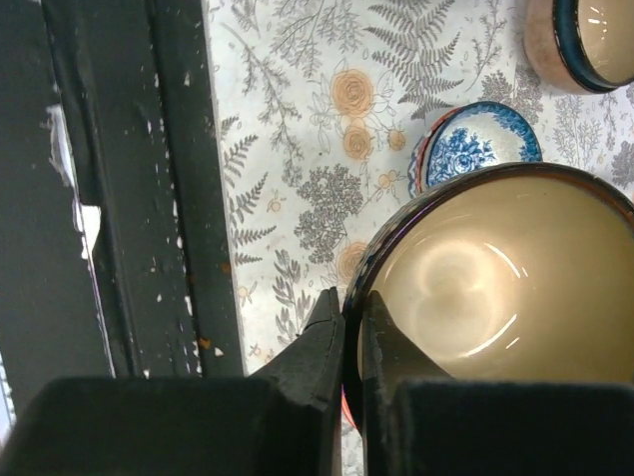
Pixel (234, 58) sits 33 cm from the camera.
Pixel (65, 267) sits 30 cm from the camera.
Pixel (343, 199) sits 37 cm from the camera.
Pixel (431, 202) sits 12 cm from the camera.
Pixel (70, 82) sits 30 cm from the camera.
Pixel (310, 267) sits 37 cm from the camera.
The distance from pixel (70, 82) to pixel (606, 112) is 54 cm.
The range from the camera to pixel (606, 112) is 48 cm.
